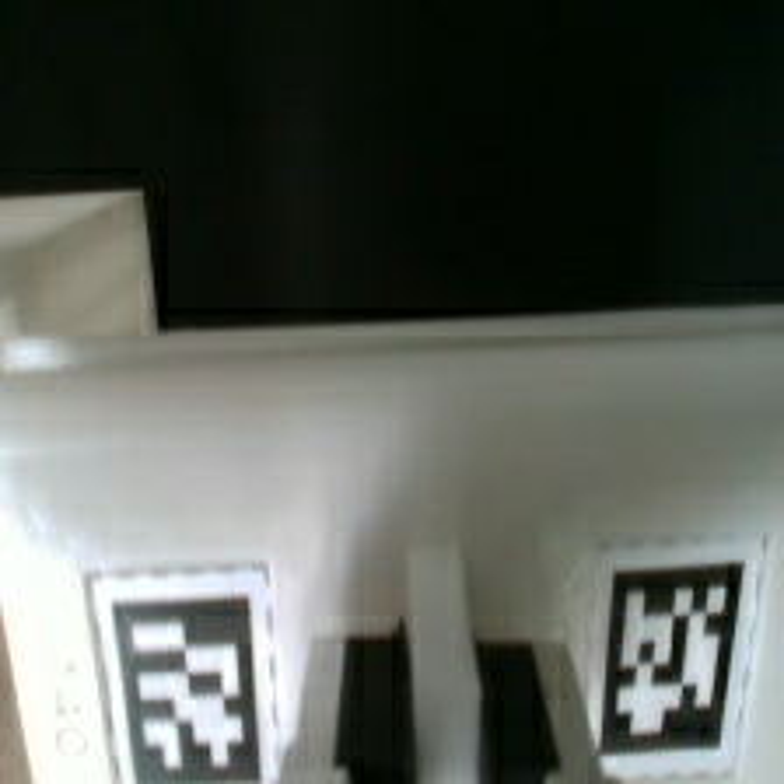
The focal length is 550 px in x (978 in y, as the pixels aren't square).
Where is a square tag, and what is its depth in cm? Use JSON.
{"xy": [190, 666], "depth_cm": 8.3}
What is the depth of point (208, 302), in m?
0.13
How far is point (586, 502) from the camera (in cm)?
8.0
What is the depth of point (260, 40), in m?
0.12
